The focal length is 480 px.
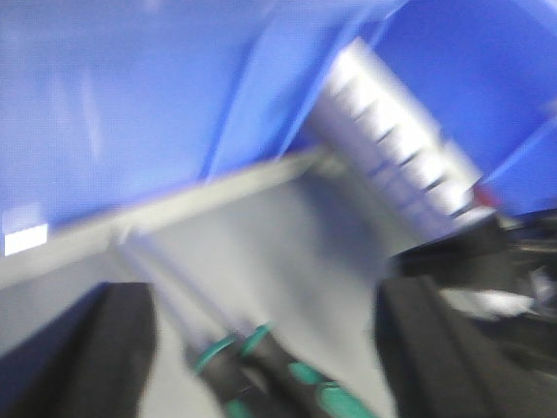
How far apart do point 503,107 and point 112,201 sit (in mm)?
350

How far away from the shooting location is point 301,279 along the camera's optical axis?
0.35 metres

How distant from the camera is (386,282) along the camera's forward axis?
0.10 meters

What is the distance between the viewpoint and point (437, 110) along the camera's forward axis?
0.49m

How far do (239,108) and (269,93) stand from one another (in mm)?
24

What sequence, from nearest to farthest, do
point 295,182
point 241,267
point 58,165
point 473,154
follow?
point 58,165
point 241,267
point 295,182
point 473,154

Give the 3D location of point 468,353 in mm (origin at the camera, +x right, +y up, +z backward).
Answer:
(32, -24, -82)

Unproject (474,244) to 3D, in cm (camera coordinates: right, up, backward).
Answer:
(10.5, -1.9, -26.2)

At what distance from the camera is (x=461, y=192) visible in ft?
1.58

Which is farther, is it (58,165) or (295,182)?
(295,182)

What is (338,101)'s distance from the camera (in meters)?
0.54

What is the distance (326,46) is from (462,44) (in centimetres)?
19.8

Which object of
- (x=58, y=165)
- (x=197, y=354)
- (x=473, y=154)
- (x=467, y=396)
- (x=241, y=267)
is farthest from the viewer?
(x=473, y=154)

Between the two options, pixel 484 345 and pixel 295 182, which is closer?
pixel 484 345

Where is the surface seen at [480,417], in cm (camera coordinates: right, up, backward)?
(2.7, -2.8, -6.7)

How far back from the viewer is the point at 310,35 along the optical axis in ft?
0.97

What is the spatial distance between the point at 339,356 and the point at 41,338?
0.27m

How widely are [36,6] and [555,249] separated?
27.0 cm

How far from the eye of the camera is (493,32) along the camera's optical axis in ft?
1.38

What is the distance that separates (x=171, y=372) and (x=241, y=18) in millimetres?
204

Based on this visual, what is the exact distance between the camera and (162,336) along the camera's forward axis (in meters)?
0.30

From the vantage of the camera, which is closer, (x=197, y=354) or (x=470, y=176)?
(x=197, y=354)

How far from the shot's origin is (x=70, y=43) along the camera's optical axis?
7.42 inches
